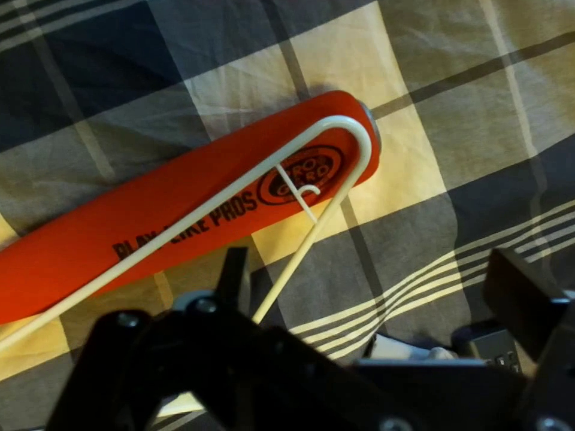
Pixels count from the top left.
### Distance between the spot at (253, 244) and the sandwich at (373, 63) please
No sandwich in view, so I can't say.

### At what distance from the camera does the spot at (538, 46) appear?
It's about 355 mm away.

